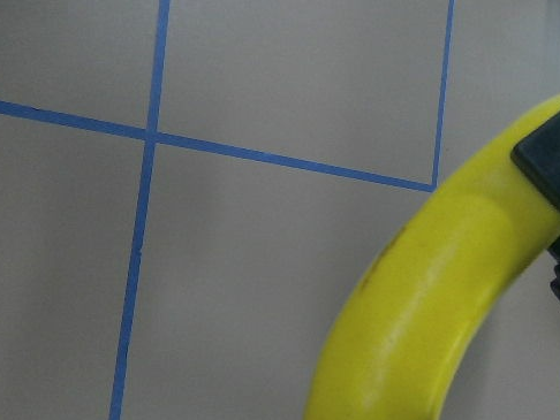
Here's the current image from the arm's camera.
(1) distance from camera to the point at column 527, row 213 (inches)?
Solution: The depth is 6.5 inches.
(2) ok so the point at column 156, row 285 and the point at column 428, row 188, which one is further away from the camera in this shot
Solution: The point at column 428, row 188 is further.
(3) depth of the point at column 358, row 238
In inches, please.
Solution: About 24.8 inches from the camera.
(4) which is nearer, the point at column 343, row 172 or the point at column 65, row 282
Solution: The point at column 65, row 282 is nearer.
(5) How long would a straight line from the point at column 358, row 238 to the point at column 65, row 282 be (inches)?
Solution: approx 13.0 inches
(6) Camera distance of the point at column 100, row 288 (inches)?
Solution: 18.1 inches from the camera.
